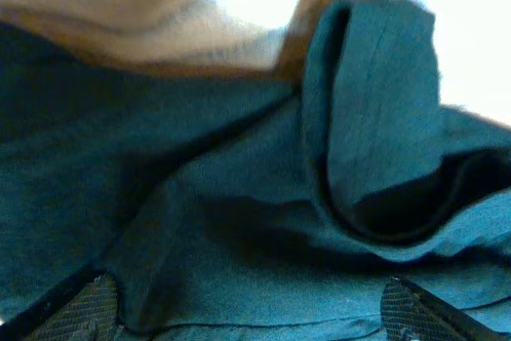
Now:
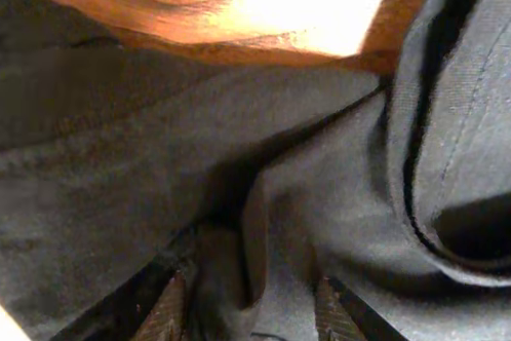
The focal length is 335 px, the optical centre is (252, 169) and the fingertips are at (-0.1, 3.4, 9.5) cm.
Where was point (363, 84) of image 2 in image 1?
[279, 90]
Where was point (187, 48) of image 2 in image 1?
[137, 64]
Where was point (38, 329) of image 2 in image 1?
[5, 304]
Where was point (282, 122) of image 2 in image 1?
[212, 122]
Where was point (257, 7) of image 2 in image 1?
[192, 30]
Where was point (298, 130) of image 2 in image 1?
[226, 128]
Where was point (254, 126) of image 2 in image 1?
[188, 126]
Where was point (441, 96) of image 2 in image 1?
[339, 98]
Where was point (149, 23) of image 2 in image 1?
[107, 44]
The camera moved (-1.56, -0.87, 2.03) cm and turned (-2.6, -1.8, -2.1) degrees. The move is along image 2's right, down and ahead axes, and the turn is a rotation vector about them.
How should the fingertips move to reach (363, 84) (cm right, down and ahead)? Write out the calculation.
Match in image 1: (279, 90)
Lens distortion: small
Corrected for the turn = (279, 90) rotated by (2.6, 1.8, 2.1) degrees = (293, 75)
Parallax in x = 293 - 363 = -70 px
Pixels from centre = 293 - 252 = 41 px
Depth = (focal length × move right - pixels from centre × move ahead) / parallax = (335 × (-1.56) - 41 × 2.03) / (-70) = (-522.6 - 83.23) / (-70) = -605.83 / (-70) = 8.7 cm
Right of the camera = (x - centre x) × depth / focal length = (363 - 252) × 8.7 / 335 = 2.9 cm
Down from the camera = (y - centre y) × depth / focal length = (84 - 169) × 8.7 / 335 = -2.2 cm
Offset = (right, down, depth) - fingertips = (2.9, -2.2, 8.7) - (-0.1, 3.4, 9.5) = (3.0, -5.6, -0.8) cm
If I closed now, would that point be between the fingertips? no
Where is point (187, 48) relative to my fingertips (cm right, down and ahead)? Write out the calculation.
Match in image 1: (137, 64)
Lens distortion: small
Corrected for the turn = (137, 64) rotated by (2.6, 1.8, 2.1) degrees = (151, 44)
Parallax in x = 151 - 187 = -36 px
Pixels from centre = 151 - 252 = -101 px
Depth = (focal length × move right - pixels from centre × move ahead) / parallax = (335 × (-1.56) - (-101) × 2.03) / (-36) = (-522.6 - (-205.03)) / (-36) = -317.57 / (-36) = 8.8 cm
Right of the camera = (x - centre x) × depth / focal length = (187 - 252) × 8.8 / 335 = -1.7 cm
Down from the camera = (y - centre y) × depth / focal length = (48 - 169) × 8.8 / 335 = -3.2 cm
Offset = (right, down, depth) - fingertips = (-1.7, -3.2, 8.8) - (-0.1, 3.4, 9.5) = (-1.6, -6.6, -0.7) cm
If I closed now, would that point be between the fingertips? no
